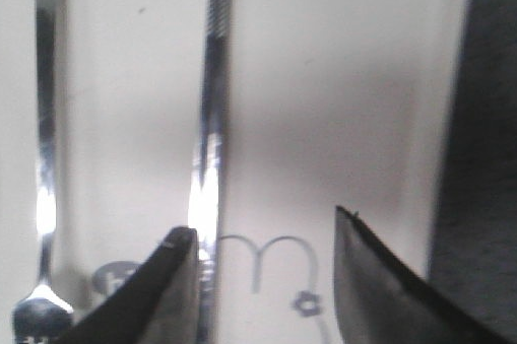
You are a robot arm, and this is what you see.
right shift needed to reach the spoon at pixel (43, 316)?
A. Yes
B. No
B. No
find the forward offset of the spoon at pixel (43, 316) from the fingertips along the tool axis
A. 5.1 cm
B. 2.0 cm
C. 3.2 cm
A. 5.1 cm
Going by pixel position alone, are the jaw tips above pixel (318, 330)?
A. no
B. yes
B. yes
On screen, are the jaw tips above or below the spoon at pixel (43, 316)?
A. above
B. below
A. above
